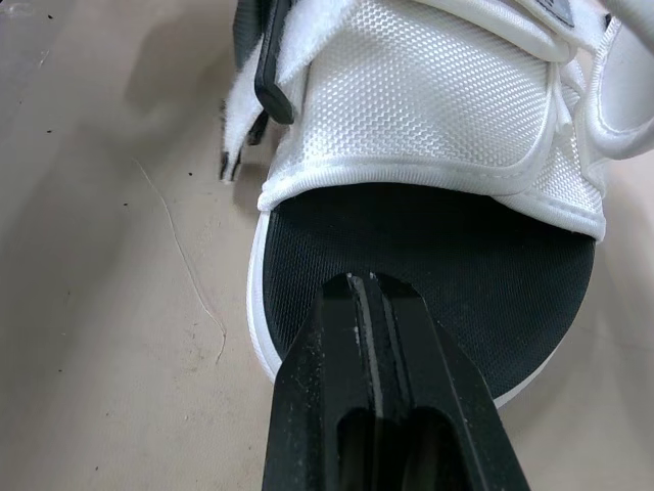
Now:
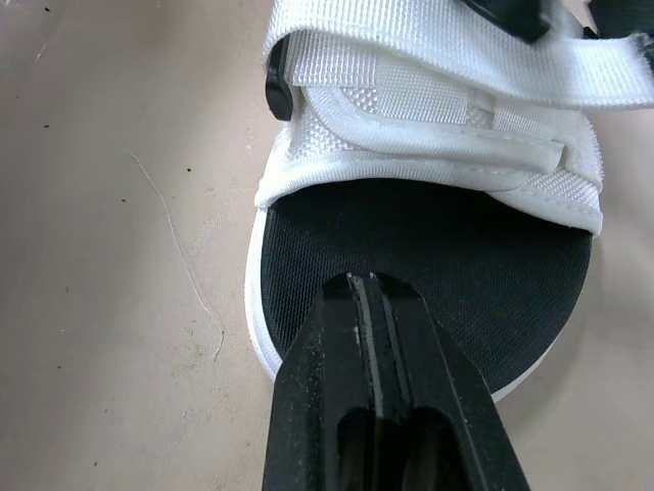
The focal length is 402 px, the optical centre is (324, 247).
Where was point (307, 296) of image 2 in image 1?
[309, 298]
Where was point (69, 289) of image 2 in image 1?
[71, 293]
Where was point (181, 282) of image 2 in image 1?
[182, 285]
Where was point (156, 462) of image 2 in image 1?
[157, 467]
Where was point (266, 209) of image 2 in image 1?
[268, 212]
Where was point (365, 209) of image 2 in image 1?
[366, 211]
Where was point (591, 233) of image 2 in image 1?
[594, 239]
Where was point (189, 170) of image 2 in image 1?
[191, 174]
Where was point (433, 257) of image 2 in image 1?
[435, 259]
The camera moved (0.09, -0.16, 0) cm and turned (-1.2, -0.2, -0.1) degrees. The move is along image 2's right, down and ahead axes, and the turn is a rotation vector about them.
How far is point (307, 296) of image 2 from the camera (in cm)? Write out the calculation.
Same point in image 1: (309, 298)
Lens distortion: small
Corrected for the turn = (309, 298) rotated by (1.2, 0.2, 0.1) degrees = (310, 289)
Disparity in y = 289 - 296 = -7 px, too small to triangulate
Depth by eye ~ 10.2 cm
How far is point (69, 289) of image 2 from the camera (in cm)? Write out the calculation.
Same point in image 1: (71, 293)
Lens distortion: small
Corrected for the turn = (71, 293) rotated by (1.2, 0.2, 0.1) degrees = (73, 284)
Disparity in y = 284 - 289 = -5 px, too small to triangulate
Depth by eye ~ 10.7 cm
